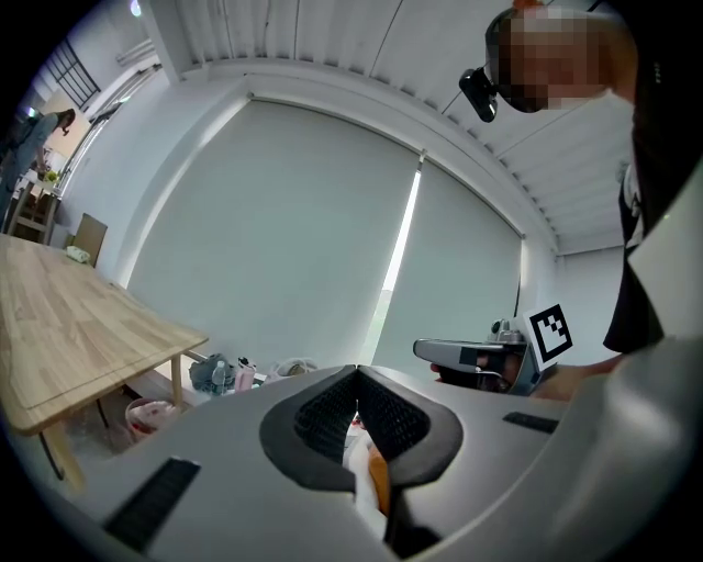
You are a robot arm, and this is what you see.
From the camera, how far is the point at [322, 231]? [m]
Depth: 1.017 metres.
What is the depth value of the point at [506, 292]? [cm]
The camera is 141.9 centimetres from the point at [506, 292].
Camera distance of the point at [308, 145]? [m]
1.024 metres from the camera.
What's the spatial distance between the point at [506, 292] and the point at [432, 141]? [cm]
My estimate is 169.9 centimetres.
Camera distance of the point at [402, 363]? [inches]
Roughly 41.9 inches.
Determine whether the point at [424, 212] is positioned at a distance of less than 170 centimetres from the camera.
yes
